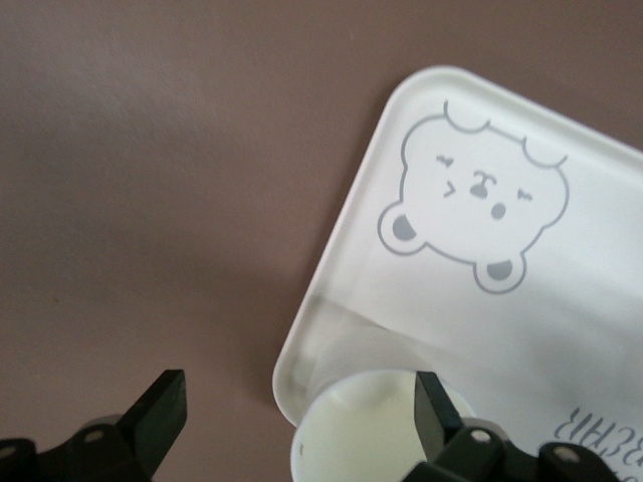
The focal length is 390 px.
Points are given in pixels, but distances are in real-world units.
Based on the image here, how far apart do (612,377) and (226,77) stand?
11.57 inches

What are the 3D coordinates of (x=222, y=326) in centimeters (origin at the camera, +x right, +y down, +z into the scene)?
(-6.1, 4.9, 23.4)

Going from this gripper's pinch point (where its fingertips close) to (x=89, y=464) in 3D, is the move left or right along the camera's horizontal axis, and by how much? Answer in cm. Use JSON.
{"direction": "left", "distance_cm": 4.8}

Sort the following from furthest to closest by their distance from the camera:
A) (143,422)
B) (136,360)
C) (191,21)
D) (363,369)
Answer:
(136,360) → (191,21) → (363,369) → (143,422)

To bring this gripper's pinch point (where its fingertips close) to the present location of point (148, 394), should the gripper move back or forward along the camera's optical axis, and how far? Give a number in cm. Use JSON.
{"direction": "back", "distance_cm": 3.4}

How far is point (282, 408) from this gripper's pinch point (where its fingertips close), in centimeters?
7.1

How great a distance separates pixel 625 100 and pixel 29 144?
0.34 meters

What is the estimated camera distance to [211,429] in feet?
0.79

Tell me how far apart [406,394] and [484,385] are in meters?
0.05

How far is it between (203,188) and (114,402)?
0.470ft

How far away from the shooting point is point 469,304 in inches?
9.15

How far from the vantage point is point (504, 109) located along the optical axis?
21.6 cm

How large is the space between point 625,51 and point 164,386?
0.29 meters

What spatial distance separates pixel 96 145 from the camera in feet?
0.72

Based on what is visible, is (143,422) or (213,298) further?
(213,298)

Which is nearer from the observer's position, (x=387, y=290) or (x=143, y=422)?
(x=143, y=422)

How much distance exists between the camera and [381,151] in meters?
0.22

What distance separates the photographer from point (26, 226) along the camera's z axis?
0.737 ft

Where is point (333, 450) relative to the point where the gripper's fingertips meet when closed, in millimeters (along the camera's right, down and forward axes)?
(14, 38, 25)

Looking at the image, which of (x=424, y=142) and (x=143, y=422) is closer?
(x=143, y=422)

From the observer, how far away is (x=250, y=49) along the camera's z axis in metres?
0.22

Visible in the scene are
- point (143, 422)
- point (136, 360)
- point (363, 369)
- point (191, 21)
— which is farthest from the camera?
point (136, 360)

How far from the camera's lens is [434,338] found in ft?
0.77

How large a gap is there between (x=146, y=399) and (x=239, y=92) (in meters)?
0.16

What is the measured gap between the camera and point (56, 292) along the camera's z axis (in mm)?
229

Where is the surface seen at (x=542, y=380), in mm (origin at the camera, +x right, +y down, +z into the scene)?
(135, 84, 240)

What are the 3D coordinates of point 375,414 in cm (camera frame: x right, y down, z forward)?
(3.0, 10.1, 23.1)
